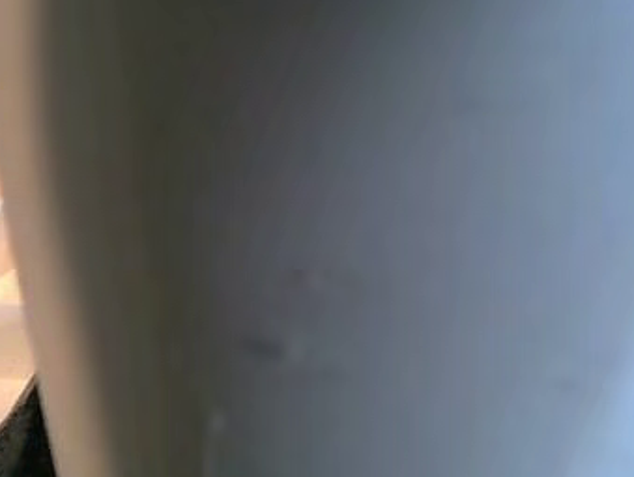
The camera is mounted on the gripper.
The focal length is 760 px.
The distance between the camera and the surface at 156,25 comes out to 47 millimeters.
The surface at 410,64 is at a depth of 45 millimeters.
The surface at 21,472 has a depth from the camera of 61 millimeters.
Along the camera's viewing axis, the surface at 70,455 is 59 millimeters out.
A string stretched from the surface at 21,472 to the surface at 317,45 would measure 43 millimeters.
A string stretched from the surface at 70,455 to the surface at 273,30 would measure 37 millimeters.
